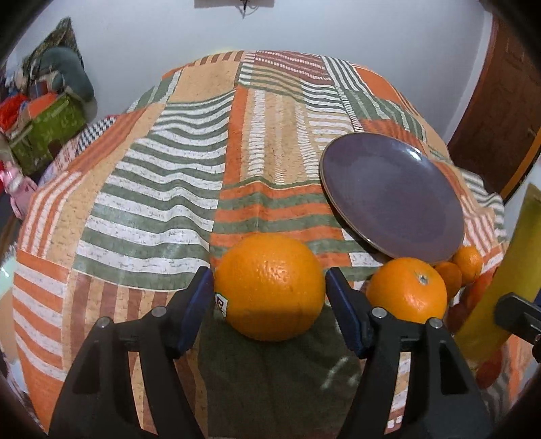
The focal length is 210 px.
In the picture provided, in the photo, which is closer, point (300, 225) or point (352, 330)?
point (352, 330)

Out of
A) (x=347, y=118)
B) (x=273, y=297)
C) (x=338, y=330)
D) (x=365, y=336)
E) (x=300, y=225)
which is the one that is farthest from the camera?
(x=347, y=118)

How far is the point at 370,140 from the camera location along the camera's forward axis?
0.794 feet

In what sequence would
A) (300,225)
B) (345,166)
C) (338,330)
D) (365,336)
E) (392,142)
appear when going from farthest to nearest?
1. (392,142)
2. (345,166)
3. (300,225)
4. (338,330)
5. (365,336)

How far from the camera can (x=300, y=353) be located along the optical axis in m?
0.11

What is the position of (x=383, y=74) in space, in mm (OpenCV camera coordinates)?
(767, -985, 1012)

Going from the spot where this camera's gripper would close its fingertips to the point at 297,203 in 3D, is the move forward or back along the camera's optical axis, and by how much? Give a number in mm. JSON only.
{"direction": "forward", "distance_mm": 54}

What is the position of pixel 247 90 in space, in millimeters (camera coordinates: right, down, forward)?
(-38, -199, 279)

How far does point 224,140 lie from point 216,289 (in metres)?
0.18

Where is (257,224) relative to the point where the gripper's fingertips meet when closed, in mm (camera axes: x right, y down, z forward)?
(-11, -29, 37)

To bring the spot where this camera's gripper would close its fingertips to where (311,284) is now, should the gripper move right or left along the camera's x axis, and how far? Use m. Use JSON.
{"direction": "right", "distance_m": 0.021}

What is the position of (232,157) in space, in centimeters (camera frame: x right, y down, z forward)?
(-4.2, -6.5, 21.5)

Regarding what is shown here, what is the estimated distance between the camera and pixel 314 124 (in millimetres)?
288

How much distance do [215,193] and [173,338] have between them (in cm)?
15.2

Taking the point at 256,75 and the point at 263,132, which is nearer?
the point at 263,132

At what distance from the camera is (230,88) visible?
0.916ft

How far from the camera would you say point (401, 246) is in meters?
0.16

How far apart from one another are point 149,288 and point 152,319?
74 millimetres

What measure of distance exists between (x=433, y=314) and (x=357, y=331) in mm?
74

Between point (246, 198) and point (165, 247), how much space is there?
81 mm

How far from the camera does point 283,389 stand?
0.309 ft

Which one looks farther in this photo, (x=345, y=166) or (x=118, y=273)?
(x=345, y=166)

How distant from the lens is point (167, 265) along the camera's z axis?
13.3 centimetres

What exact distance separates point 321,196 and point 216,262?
0.11 metres

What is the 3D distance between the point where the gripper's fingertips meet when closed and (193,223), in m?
0.07

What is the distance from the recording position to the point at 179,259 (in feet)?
0.44

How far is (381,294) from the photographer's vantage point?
112 mm
